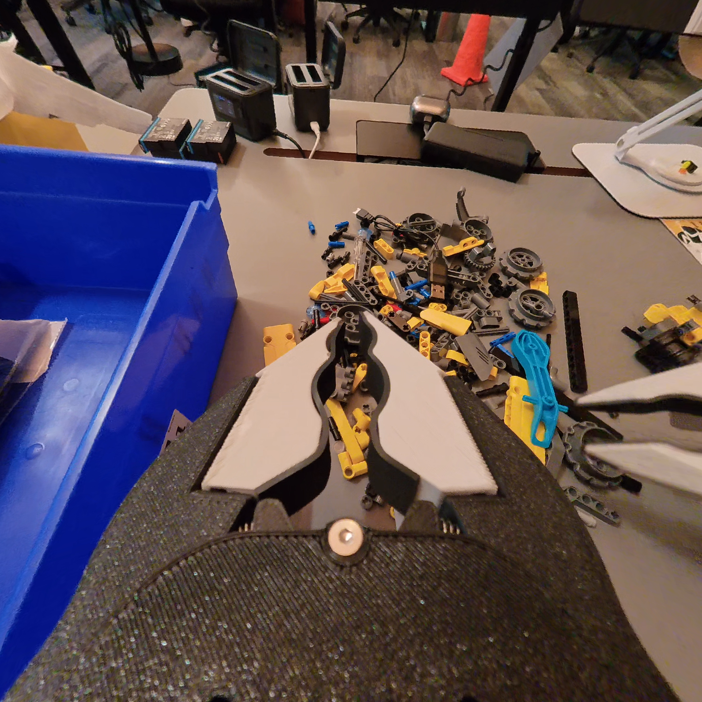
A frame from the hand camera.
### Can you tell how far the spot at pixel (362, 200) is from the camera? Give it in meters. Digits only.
0.333

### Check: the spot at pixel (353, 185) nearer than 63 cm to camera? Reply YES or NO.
YES

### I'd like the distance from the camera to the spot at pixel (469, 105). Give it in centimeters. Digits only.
225.8

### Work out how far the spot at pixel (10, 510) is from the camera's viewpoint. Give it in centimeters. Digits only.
16.4

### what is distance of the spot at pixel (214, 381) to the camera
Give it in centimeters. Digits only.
21.2

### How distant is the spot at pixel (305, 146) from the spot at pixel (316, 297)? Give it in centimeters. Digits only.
26.4

